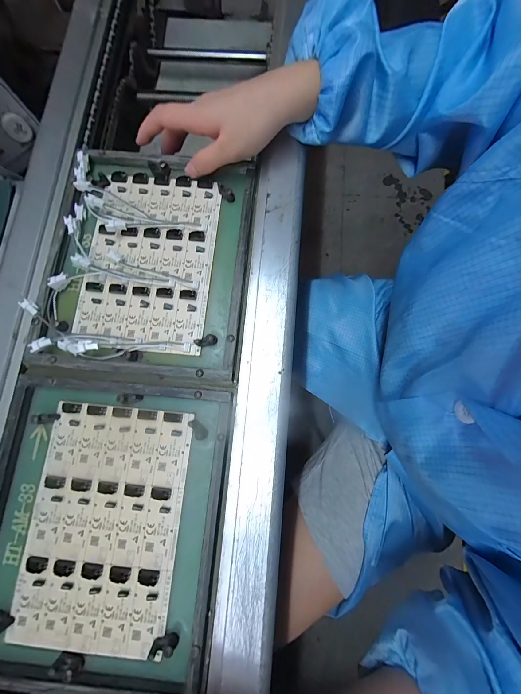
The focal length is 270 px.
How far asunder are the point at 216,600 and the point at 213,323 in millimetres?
237

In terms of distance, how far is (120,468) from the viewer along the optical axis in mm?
249

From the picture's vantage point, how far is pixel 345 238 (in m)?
1.099

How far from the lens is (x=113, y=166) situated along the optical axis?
30.7 centimetres

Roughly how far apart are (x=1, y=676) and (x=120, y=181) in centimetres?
45.1

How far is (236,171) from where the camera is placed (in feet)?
0.985

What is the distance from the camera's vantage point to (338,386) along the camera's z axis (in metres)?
0.459

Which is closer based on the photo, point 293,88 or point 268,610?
point 268,610

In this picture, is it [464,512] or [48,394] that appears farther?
[48,394]

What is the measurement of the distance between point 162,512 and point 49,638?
0.129m

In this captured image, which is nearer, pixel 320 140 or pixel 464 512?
pixel 464 512

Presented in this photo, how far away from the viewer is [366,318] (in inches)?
17.26

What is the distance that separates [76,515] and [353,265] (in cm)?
113.9

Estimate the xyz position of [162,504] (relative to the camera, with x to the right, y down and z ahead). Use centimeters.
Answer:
(-8.4, 13.7, 23.9)

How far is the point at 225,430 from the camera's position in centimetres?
24.5

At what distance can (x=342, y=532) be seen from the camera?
381 mm

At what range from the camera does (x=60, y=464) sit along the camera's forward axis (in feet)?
0.823

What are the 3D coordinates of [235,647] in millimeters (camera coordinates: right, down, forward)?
(-19, 235, 212)

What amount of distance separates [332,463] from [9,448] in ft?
1.358

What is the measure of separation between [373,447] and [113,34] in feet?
2.192

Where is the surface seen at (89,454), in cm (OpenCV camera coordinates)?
(-15.6, 9.8, 25.2)
